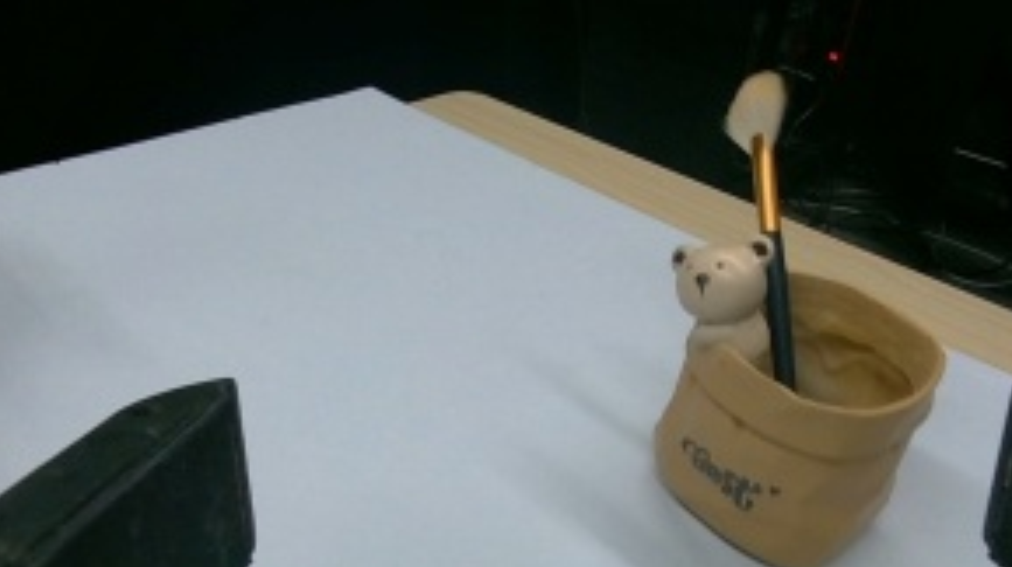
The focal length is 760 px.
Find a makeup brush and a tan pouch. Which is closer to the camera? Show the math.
Makeup brush: pixel (758, 110), depth ≈ 26.3 cm
Tan pouch: pixel (779, 456), depth ≈ 23.1 cm
Compare the depths: 23.1 < 26.3
Answer: tan pouch
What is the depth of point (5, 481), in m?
0.283
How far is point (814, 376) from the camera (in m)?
0.281
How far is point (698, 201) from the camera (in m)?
0.527
